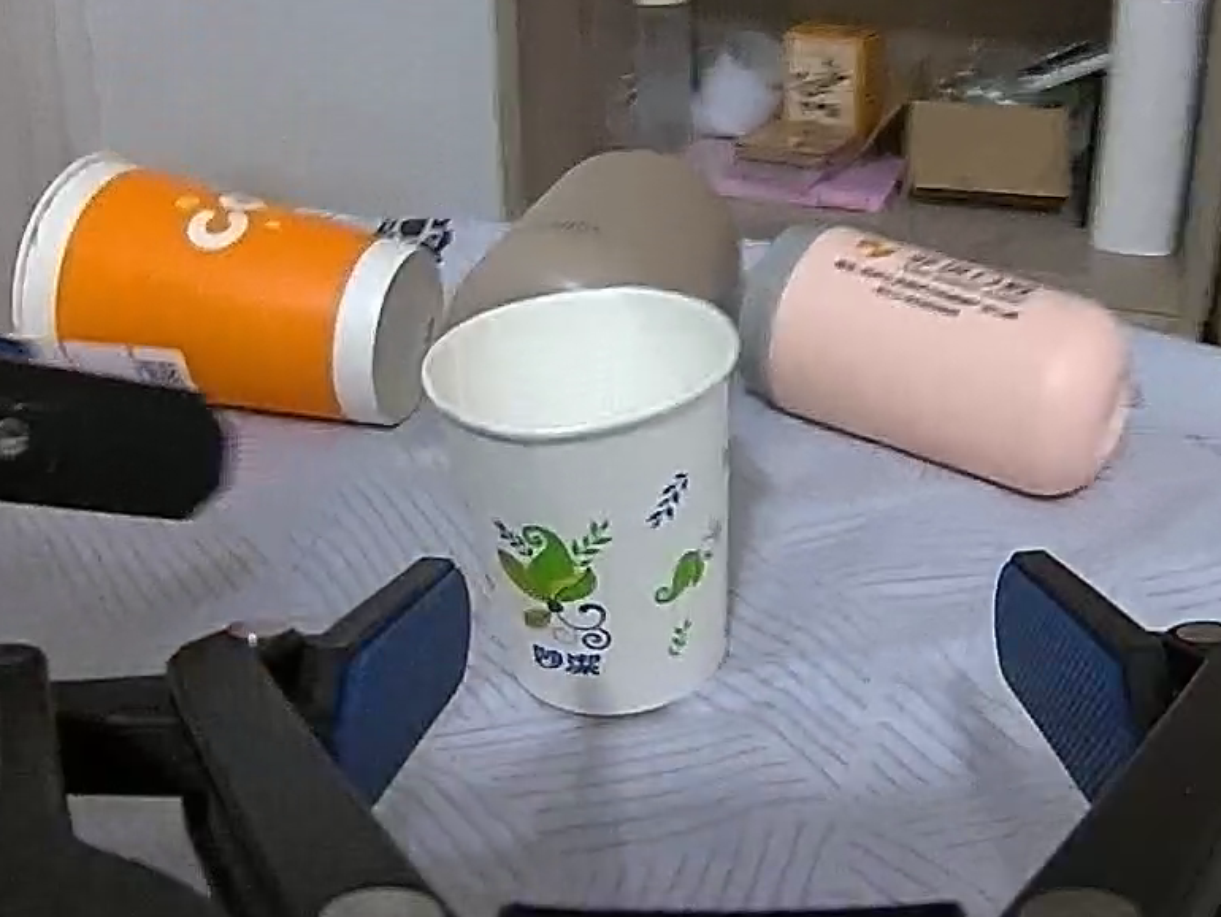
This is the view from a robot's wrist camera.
Q1. Which way, right or left, should the view swing so the shot moves off the pink bottle seen at (x=945, y=357) and onto the orange cup?
A1. left

Q2. Which way would a fan aimed from the orange cup at the pink bottle seen at (x=945, y=357) push the air, left or right as seen by the camera?
A2. right

